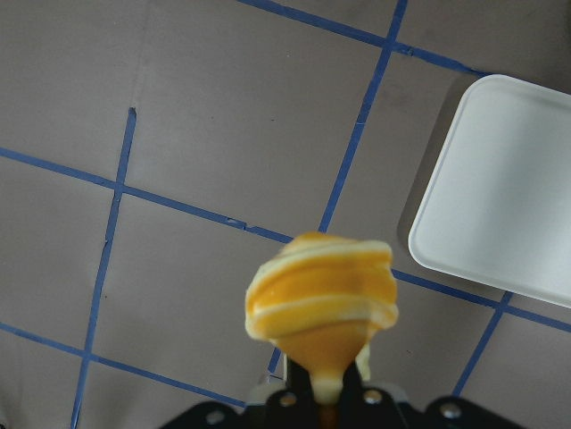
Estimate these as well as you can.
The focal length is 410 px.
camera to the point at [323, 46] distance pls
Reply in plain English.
Its depth is about 17.1 inches.
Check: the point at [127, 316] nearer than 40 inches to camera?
yes
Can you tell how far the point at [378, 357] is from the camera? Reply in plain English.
Somewhere near 20.9 inches.
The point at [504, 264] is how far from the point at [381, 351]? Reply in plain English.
That's roughly 7.2 inches.
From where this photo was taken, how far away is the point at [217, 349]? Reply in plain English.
21.4 inches, roughly.
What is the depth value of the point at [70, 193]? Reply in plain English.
19.6 inches, roughly.
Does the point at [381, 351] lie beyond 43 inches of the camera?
no
